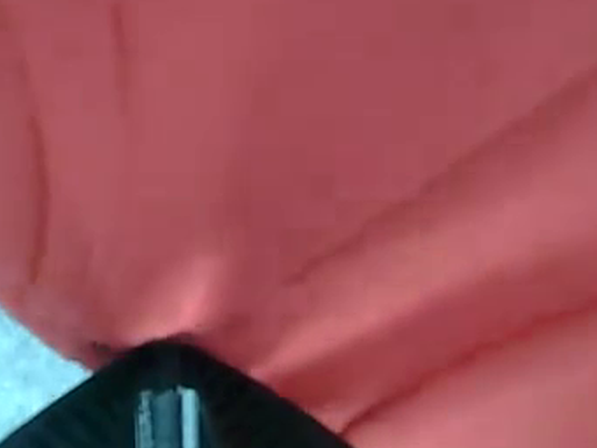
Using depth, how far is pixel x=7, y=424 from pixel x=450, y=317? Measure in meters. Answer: As the crow flies, pixel x=7, y=424 to pixel x=450, y=317 is 0.072 m.
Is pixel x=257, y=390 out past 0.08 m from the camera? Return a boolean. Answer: true
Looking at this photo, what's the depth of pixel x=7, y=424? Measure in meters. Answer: The camera is separated from pixel x=7, y=424 by 0.124 m.
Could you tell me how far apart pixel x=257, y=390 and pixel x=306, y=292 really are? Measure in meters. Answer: Between pixel x=257, y=390 and pixel x=306, y=292, the distance is 0.016 m.
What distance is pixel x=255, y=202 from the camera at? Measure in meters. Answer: The distance between the lens and pixel x=255, y=202 is 0.105 m.
